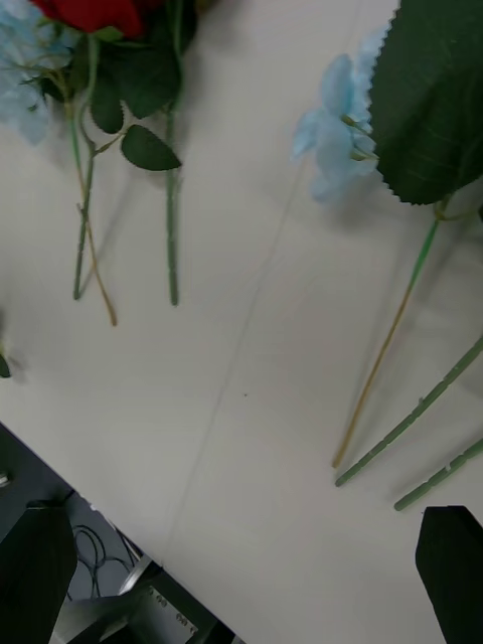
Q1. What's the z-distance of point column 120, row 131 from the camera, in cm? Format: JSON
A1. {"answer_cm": 37.7}

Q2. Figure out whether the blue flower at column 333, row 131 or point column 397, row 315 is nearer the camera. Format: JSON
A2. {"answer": "blue flower at column 333, row 131"}

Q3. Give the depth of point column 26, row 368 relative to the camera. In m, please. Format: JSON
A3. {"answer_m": 0.504}

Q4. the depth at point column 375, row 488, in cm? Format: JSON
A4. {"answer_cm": 30.1}

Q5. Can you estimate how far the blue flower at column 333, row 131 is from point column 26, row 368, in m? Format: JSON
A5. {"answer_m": 0.461}

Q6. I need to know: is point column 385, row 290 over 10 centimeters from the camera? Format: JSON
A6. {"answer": true}

